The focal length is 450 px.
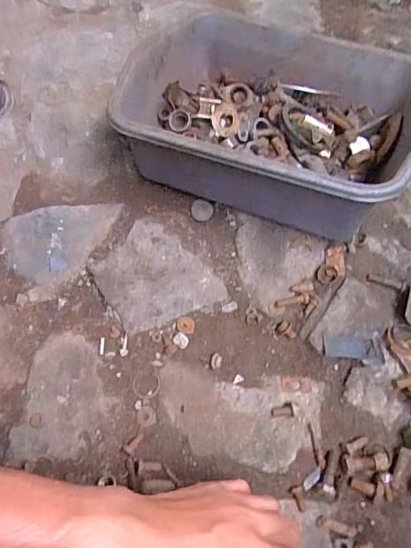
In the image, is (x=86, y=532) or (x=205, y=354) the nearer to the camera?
(x=86, y=532)

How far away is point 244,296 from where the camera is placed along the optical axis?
0.51 m

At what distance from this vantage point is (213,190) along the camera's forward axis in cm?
55.4

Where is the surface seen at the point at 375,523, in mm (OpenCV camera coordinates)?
(149, 218, 412)

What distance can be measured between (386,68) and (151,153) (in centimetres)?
30.8

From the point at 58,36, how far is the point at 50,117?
21.6cm

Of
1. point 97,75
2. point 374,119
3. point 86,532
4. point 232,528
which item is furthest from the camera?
point 97,75

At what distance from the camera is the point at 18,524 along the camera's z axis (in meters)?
0.27

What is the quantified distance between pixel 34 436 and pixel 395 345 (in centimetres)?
37.6

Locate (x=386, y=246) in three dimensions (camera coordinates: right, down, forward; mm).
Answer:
(216, -34, 540)

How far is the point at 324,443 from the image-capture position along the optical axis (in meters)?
0.44

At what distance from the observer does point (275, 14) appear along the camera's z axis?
75.3cm

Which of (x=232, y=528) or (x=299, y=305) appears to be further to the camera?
(x=299, y=305)

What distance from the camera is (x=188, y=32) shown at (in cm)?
55.7

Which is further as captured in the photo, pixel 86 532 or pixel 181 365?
pixel 181 365

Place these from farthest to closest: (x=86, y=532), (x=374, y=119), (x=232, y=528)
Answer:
(x=374, y=119), (x=232, y=528), (x=86, y=532)

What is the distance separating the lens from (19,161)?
1.968 ft

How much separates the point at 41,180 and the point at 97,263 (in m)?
0.16

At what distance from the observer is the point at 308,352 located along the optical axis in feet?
1.58

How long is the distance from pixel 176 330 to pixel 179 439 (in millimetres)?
109

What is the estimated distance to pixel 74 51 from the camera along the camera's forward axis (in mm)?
692

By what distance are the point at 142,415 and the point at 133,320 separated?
0.10 meters

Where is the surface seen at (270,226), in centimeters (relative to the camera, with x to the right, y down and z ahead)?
(7.8, -5.8, 54.2)
